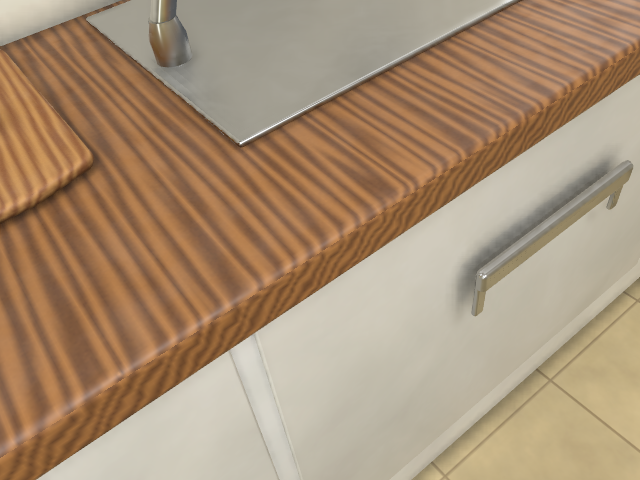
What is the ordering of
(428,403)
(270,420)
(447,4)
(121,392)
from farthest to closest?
1. (428,403)
2. (447,4)
3. (270,420)
4. (121,392)

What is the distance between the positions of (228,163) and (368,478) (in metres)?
0.720

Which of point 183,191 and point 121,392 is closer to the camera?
point 121,392

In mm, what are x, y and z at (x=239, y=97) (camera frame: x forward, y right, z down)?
(705, -97, -172)

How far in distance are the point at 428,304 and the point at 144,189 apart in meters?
0.435

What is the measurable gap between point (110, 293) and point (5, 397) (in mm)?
115

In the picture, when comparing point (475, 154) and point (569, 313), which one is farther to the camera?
point (569, 313)

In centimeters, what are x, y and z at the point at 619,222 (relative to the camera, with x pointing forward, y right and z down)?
(119.8, 61.4, -3.6)

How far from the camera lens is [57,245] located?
568 millimetres

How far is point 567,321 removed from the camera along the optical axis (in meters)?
1.359

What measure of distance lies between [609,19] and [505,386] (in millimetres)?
856

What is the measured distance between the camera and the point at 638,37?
0.722 meters

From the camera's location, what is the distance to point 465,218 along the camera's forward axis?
771 millimetres

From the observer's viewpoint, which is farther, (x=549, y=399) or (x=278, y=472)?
(x=549, y=399)

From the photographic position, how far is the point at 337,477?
38.79 inches

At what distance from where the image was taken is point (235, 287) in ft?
1.666

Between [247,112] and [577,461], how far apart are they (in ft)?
3.550

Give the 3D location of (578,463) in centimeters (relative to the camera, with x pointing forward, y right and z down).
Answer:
(127.2, 56.3, 48.7)

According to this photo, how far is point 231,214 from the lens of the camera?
57.3cm

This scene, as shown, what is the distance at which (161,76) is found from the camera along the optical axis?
29.91 inches

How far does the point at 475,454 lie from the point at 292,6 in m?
1.015

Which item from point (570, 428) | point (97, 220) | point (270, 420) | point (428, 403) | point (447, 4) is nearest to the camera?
point (97, 220)

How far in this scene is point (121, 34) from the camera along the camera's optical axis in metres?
0.857
